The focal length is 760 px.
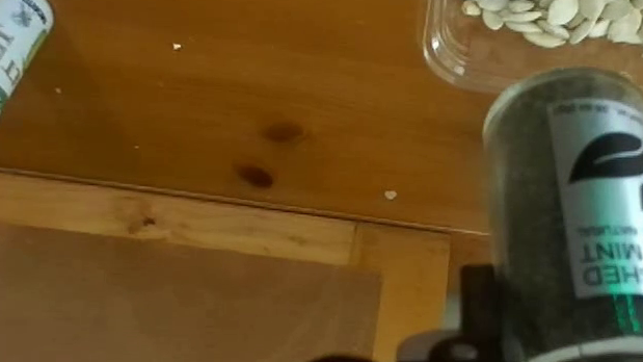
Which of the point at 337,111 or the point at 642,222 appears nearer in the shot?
the point at 642,222

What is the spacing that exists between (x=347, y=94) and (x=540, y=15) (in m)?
0.153

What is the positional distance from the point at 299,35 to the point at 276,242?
17.4 cm

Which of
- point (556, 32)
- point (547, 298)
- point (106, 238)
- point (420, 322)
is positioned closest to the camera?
point (547, 298)

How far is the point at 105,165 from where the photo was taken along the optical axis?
1.906 feet

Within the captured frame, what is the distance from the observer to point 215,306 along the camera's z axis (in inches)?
21.41

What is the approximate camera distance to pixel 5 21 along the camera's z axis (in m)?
0.449

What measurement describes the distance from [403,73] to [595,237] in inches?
13.08

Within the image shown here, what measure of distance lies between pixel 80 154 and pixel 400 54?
25.4cm

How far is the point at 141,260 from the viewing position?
22.20 inches

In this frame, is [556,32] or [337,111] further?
[337,111]

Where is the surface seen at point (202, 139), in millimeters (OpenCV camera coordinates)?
(-79, -27, 542)

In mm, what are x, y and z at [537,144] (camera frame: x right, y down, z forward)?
(46, -8, 158)

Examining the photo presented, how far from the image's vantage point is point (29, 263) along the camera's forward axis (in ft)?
1.847

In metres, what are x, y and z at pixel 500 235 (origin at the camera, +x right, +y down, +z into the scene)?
(0.037, 0.011, 0.156)

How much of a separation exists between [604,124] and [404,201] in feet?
1.305

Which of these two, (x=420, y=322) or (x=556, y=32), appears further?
(x=420, y=322)

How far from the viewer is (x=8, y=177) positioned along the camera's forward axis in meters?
0.599

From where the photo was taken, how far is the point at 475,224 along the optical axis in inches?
21.95

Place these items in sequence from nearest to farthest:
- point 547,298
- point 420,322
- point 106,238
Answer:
point 547,298, point 420,322, point 106,238

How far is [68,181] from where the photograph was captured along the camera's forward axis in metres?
0.599

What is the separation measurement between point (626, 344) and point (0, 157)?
1.796 ft

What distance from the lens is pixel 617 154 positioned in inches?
5.88
